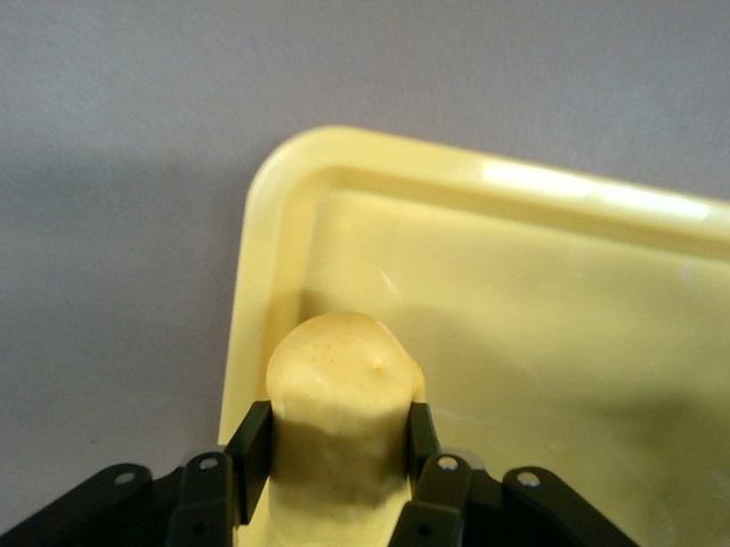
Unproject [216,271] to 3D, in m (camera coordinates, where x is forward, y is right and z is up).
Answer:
(0.204, -0.071, 0.003)

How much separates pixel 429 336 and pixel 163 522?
0.129m

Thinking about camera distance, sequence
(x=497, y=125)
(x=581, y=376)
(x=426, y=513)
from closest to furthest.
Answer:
(x=426, y=513)
(x=497, y=125)
(x=581, y=376)

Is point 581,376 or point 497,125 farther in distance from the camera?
point 581,376

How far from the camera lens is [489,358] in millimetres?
206

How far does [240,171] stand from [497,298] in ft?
0.419

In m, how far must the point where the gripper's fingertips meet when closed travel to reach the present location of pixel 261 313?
0.068

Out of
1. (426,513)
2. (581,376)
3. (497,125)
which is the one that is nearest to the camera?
(426,513)

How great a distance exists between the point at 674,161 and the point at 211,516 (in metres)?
0.215

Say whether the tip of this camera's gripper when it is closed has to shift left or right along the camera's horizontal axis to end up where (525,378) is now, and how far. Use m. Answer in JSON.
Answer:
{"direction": "right", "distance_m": 0.084}

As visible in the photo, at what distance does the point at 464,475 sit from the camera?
0.112 metres

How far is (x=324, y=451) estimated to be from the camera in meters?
0.135

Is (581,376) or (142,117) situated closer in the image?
(142,117)

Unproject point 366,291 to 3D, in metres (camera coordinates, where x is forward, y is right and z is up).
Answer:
(0.198, -0.001, -0.006)

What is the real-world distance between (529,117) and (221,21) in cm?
13.2

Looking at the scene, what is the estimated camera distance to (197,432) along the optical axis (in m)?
0.224

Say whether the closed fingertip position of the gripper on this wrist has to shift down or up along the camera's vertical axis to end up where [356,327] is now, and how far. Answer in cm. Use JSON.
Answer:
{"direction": "up", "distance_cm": 4.6}

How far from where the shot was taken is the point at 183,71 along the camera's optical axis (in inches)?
7.12

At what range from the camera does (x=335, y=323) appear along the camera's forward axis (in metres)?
0.151

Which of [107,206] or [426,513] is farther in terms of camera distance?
[107,206]

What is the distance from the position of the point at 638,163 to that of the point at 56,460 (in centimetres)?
31.3

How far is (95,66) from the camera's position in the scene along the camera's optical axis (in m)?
0.182

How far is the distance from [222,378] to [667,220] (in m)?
0.213

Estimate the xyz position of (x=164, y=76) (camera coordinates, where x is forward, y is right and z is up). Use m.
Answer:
(0.181, -0.084, 0.083)

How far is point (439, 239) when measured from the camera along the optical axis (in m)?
0.193

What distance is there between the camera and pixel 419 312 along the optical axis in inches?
7.88

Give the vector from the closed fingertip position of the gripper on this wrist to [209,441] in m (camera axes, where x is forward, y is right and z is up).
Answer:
(0.061, -0.071, -0.021)
